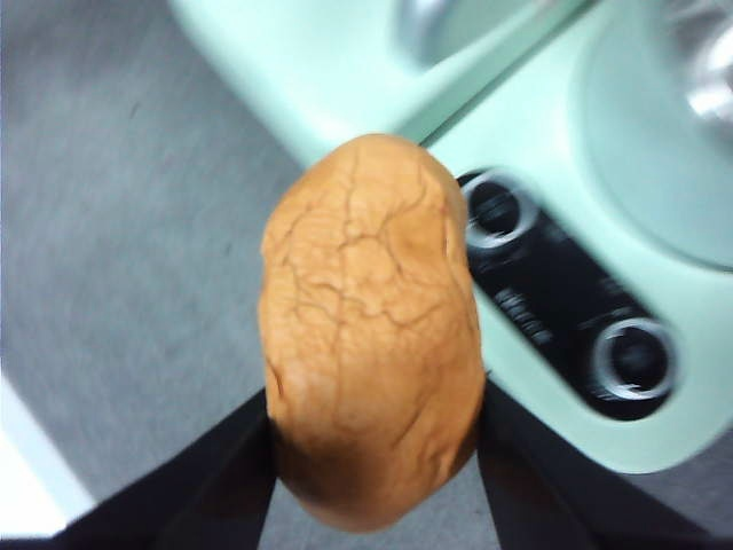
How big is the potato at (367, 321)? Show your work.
Actual size: about 8.1 cm
Opposite edges: (347, 142), (391, 525)
Apparent size = sqrt((391 - 347)^2 + (525 - 142)^2) = 386 px
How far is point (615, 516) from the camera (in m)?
0.070
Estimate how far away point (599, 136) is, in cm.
22.5
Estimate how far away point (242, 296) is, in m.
0.301
